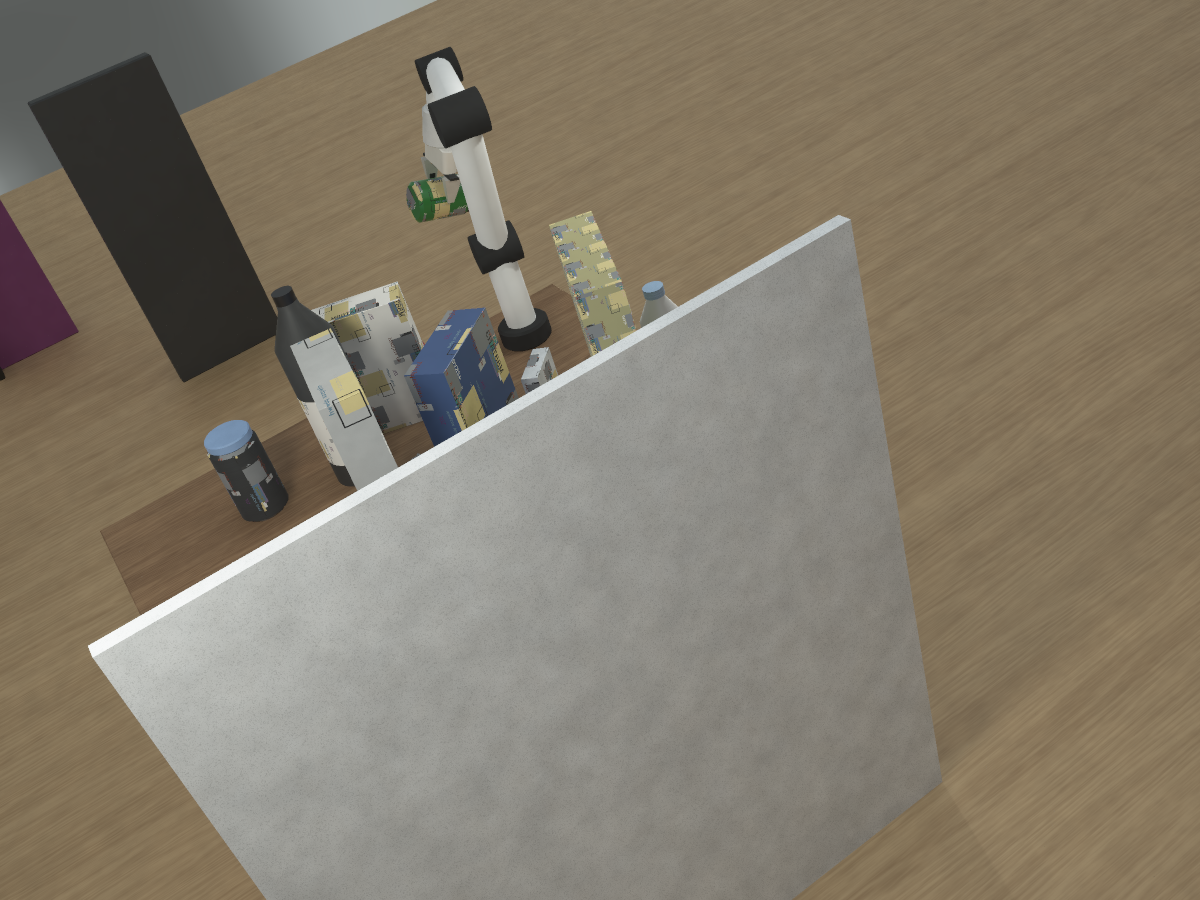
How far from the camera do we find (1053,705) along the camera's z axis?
194.5cm

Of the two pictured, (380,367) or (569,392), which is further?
(380,367)

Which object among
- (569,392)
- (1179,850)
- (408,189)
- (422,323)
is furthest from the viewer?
(422,323)

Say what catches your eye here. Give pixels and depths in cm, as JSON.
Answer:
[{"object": "jar", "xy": [246, 471], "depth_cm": 177.2}]

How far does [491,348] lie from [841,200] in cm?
201.4

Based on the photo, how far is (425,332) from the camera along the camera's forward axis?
11.453 feet

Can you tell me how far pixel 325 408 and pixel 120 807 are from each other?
4.128 ft

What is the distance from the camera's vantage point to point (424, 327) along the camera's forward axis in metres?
3.516

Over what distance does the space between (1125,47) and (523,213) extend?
190.2 cm

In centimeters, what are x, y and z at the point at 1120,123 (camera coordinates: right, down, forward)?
(142.0, -89.1, 338.9)

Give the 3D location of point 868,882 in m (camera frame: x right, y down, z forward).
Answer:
(0.386, 0.622, 1.787)

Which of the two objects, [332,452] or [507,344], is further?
[507,344]

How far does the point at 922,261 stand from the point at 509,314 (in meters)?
1.468

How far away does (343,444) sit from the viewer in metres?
1.477

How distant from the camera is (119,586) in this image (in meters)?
2.889

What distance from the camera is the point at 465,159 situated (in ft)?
5.790

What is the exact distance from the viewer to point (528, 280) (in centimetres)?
357.8

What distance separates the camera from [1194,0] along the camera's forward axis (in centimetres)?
389.9
